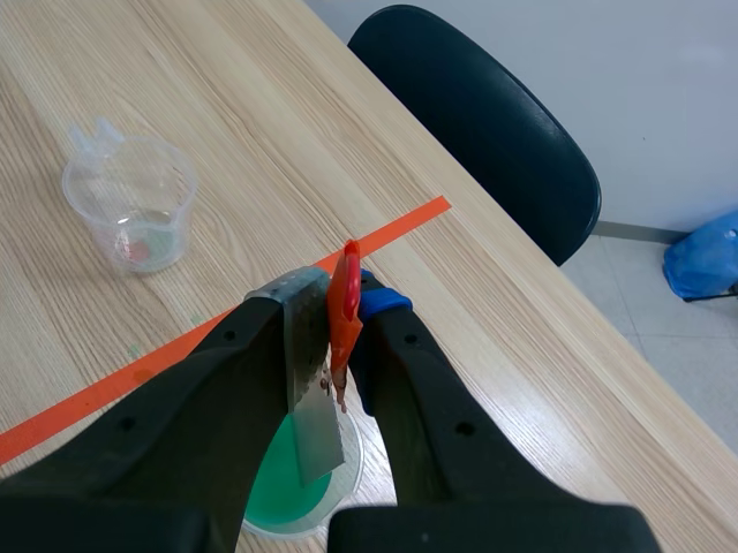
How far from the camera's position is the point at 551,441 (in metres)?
0.438

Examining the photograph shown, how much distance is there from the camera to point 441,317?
0.469 meters

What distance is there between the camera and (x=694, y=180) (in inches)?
56.55

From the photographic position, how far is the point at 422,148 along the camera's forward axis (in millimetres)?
586

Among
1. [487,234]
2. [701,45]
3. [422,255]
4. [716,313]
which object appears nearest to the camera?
[422,255]

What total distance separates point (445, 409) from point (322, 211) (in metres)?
0.435

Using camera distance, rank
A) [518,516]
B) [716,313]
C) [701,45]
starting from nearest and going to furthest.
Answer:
[518,516], [701,45], [716,313]

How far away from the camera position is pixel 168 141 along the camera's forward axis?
0.475 metres

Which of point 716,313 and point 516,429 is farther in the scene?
point 716,313

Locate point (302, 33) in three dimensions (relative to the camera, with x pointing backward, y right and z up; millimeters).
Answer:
(-628, -103, 337)

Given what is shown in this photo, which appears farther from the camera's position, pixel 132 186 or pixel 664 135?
pixel 664 135

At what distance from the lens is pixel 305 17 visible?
0.648m

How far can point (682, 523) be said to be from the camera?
1.435 ft

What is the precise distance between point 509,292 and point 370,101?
0.308m

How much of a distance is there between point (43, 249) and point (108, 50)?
27.0 cm

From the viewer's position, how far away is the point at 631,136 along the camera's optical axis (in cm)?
124.1

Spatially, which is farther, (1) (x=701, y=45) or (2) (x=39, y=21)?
(1) (x=701, y=45)

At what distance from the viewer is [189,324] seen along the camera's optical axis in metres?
0.389

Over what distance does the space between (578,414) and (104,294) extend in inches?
18.32

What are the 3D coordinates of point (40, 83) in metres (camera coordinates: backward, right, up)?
(-0.463, -0.349, 0.199)

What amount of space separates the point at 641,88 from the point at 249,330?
4.287 feet

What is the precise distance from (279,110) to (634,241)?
64.14 inches

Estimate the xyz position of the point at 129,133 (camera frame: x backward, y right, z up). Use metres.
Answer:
(-0.466, -0.257, 0.147)
